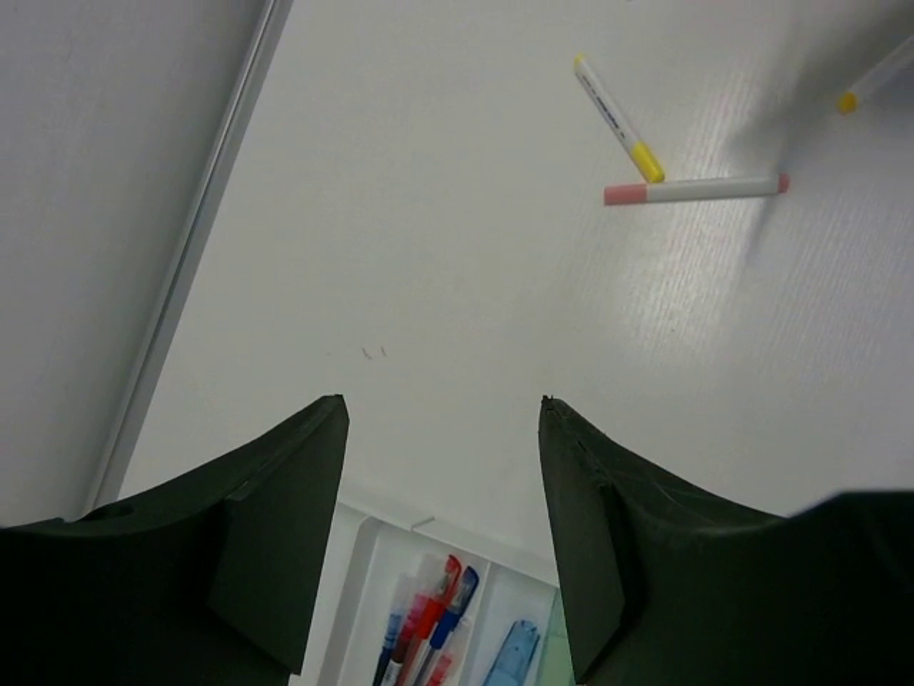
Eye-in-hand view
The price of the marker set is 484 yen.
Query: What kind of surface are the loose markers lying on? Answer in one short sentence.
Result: They are lying on a smooth, pale white surface.
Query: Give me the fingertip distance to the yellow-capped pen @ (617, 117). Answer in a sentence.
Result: I estimate 36 centimeters.
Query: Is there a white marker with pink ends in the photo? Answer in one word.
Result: Yes
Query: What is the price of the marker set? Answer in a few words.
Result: 484 yen
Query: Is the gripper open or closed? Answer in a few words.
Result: It is open.
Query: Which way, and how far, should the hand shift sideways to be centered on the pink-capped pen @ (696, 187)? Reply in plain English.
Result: 18 centimeters to the right to line up with the pink-capped pen @ (696, 187).
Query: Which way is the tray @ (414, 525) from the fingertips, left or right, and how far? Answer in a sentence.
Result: It's 3 centimeters to the left.
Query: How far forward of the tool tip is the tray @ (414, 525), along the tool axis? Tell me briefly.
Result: Roughly 8 centimeters ahead of the tips.
